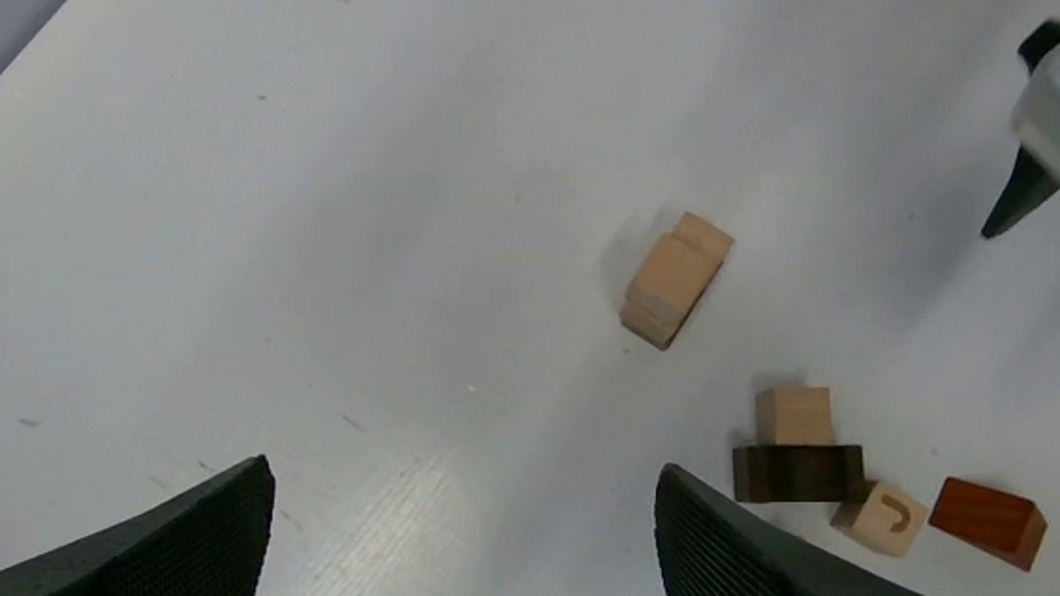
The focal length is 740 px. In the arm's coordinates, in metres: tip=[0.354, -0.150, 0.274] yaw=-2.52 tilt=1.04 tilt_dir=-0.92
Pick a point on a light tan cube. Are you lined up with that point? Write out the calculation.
Light tan cube: at (886, 523)
Going straight down, the gripper lands at: (507, 492)
Gap right in the image ≈ 0.195 m
Gap up in the image ≈ -0.016 m
Image right, in the arm's axes = (cos(yaw), sin(yaw)) = (cos(-2.52), sin(-2.52)) = (-0.813, -0.582)
Image up, in the arm's axes = (-sin(yaw), cos(yaw)) = (0.582, -0.813)
Move = gap right × image right + gap up × image up = 0.195 × (-0.813, -0.582) + (-0.016) × (0.582, -0.813) = (-0.168, -0.100) m
New position = tip + move = (0.354, -0.150) + (-0.168, -0.100) = (0.186, -0.250) m
Length of the move = √((-0.168)² + (-0.100)²) = 0.196 m
Lined up (within 0.02 m)? 0.196 ≥ 0.02, so no
